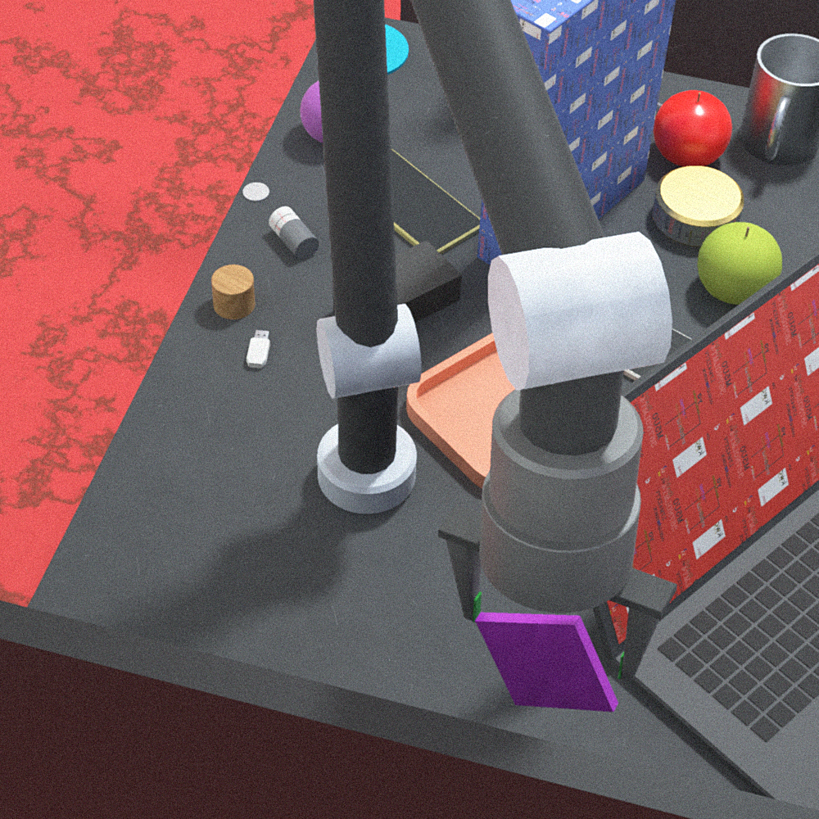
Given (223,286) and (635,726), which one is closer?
(635,726)

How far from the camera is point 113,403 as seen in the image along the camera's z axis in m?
2.523

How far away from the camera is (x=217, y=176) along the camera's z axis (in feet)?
9.330

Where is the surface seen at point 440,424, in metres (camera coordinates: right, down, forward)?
(0.026, 0.013, 1.499)

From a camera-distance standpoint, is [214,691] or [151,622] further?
[151,622]

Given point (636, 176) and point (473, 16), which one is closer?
point (473, 16)

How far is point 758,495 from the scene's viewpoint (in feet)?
4.665

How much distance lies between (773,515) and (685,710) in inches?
7.95

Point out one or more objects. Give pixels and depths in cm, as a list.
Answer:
- USB stick (258,350): 156.1 cm
- cylinder (233,291): 157.3 cm

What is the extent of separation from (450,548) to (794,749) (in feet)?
1.596

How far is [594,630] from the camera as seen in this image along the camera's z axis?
4.555 ft

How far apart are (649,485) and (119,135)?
5.843 feet

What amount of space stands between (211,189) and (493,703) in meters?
1.638

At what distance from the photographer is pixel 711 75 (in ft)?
7.379

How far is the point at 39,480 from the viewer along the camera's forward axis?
7.967ft

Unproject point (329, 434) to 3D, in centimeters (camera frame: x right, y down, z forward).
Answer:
(-6.7, 2.1, 146.7)

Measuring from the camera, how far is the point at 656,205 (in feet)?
5.504

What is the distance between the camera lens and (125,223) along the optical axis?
2766mm
